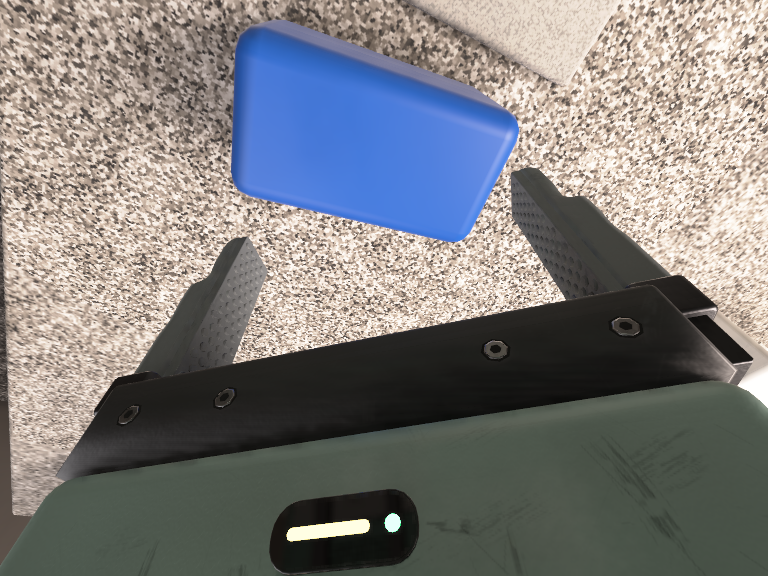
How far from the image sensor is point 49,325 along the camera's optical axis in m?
0.429

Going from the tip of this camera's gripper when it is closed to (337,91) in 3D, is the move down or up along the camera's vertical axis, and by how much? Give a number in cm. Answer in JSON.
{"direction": "up", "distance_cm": 8.5}

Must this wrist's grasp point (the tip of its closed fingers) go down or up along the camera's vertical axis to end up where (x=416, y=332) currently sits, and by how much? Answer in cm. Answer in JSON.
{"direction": "down", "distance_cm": 3.5}

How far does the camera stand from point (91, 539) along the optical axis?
5.1 cm

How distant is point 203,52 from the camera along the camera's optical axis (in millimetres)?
271

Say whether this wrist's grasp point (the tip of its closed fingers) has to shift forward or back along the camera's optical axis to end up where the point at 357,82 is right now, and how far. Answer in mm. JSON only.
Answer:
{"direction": "forward", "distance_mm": 47}

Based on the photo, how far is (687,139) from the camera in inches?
13.65

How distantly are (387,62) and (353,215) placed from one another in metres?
0.102

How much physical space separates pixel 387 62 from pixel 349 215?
0.337 feet

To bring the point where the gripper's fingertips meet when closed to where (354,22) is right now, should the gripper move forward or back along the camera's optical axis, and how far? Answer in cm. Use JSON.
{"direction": "forward", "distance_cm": 11.7}

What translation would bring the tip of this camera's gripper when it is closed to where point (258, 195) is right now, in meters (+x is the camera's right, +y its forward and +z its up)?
(-0.082, 0.086, 0.036)

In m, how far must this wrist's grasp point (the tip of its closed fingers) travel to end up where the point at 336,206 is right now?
0.102

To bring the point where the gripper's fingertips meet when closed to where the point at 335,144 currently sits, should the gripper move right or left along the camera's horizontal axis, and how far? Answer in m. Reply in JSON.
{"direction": "left", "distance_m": 0.028}

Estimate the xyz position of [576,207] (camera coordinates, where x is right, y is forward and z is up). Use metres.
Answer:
(0.058, 0.106, 0.024)

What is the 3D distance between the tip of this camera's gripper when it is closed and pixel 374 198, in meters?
0.097

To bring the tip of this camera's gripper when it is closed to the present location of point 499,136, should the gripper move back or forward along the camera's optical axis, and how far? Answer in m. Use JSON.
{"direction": "forward", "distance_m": 0.072}

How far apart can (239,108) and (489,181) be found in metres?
0.164

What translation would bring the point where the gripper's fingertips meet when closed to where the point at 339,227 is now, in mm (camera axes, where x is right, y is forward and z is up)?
(-45, 226, 38)

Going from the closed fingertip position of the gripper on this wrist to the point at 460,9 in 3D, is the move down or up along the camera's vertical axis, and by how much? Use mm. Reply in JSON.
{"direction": "up", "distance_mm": 178}

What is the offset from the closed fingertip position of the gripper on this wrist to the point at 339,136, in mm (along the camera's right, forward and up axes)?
(-25, 64, 66)
